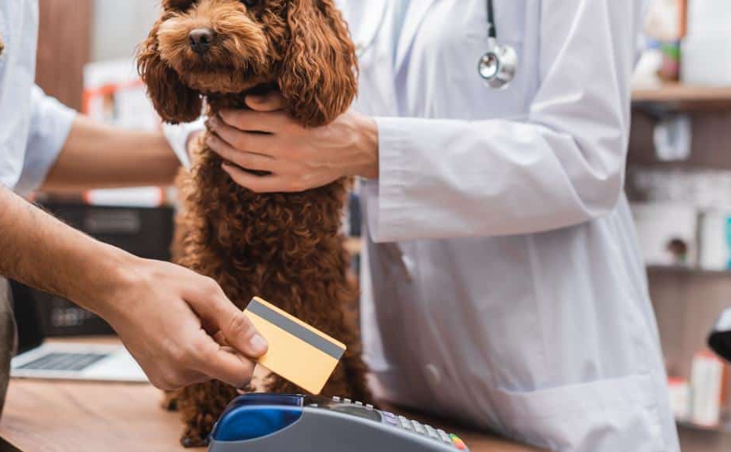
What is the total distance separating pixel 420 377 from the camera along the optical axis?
1.14 metres

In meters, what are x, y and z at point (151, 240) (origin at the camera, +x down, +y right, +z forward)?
(0.04, -0.58, 2.17)

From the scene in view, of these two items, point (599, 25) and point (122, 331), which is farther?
point (599, 25)

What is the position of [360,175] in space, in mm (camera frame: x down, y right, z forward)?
(-58, -6, 926)

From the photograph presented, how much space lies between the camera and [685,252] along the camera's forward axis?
2.80 m

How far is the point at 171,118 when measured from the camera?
92 centimetres

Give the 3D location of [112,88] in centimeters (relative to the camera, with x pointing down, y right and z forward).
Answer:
(-52, -97, 303)

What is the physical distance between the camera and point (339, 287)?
957mm

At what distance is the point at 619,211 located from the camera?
1134mm

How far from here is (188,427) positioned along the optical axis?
91 cm

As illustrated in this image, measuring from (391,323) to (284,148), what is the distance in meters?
0.40

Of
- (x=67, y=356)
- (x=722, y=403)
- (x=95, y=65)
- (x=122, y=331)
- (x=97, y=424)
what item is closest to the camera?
(x=122, y=331)

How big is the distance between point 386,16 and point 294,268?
15.9 inches

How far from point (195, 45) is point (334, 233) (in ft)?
0.92

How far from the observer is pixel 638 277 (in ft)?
3.67

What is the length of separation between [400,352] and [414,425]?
1.49 feet

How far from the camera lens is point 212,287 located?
0.70 meters

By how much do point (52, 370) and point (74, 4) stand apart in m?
2.46

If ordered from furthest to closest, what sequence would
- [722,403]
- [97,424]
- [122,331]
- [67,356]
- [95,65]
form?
[95,65] → [722,403] → [67,356] → [97,424] → [122,331]

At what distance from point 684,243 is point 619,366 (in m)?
1.92

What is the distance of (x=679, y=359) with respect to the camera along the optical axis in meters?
2.97

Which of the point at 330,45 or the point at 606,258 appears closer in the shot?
the point at 330,45

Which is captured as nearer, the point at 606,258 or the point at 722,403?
the point at 606,258
